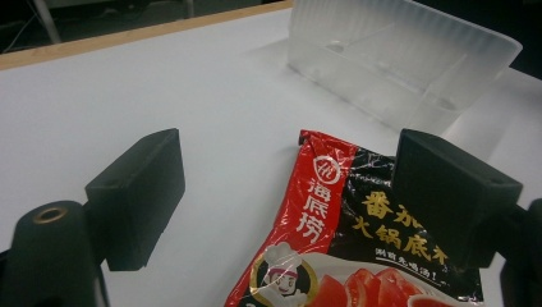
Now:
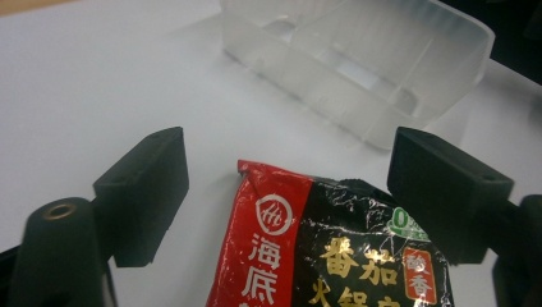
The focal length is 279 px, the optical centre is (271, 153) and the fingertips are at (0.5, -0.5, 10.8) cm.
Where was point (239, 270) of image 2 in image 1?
[301, 195]
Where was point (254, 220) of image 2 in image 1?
[312, 169]
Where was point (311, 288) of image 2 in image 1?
[354, 219]
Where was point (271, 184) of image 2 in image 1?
[325, 148]
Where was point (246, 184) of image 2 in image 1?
[306, 146]
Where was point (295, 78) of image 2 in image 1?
[346, 83]
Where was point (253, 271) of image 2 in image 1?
[311, 199]
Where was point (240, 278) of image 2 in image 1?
[302, 199]
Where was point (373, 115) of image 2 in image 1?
[410, 109]
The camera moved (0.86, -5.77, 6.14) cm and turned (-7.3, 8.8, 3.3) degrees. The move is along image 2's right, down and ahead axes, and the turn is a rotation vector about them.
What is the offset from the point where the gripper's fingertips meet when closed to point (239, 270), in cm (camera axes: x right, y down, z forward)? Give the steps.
Same point in image 1: (301, 195)
Lens distortion: small
Without the rotation = (301, 195) rotated by (7.3, -8.8, -3.3) degrees = (259, 158)
Shift in y = 158 − 270 = -112 px
Pixels from centre = 158 − 153 = 5 px
Depth = (focal length × move down − pixels from centre × move ahead) / shift = (279 × (-5.77) − 5 × 6.14) / (-112) = (-1609.83 − 30.7) / (-112) = -1640.53 / (-112) = 14.6 cm
Right of the camera = (x − centre x) × depth / focal length = (239 − 271) × 14.6 / 279 = -1.7 cm
Down from the camera = (y − centre y) × depth / focal length = (270 − 153) × 14.6 / 279 = 6.1 cm
Offset = (right, down, depth) − fingertips = (-1.7, 6.1, 14.6) − (0.5, -0.5, 10.8) = (-2.2, 6.6, 3.8) cm
Between the fingers? no
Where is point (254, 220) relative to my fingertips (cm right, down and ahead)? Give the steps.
Same point in image 1: (312, 169)
Lens distortion: small
Without the rotation = (312, 169) rotated by (7.3, -8.8, -3.3) degrees = (269, 132)
Shift in y = 132 − 220 = -88 px
Pixels from centre = 132 − 153 = -21 px
Depth = (focal length × move down − pixels from centre × move ahead) / shift = (279 × (-5.77) − (-21) × 6.14) / (-88) = (-1609.83 − (-128.94)) / (-88) = -1480.89 / (-88) = 16.8 cm
Right of the camera = (x − centre x) × depth / focal length = (254 − 271) × 16.8 / 279 = -1.0 cm
Down from the camera = (y − centre y) × depth / focal length = (220 − 153) × 16.8 / 279 = 4.0 cm
Offset = (right, down, depth) − fingertips = (-1.0, 4.0, 16.8) − (0.5, -0.5, 10.8) = (-1.5, 4.5, 6.0) cm
Between the fingers? no
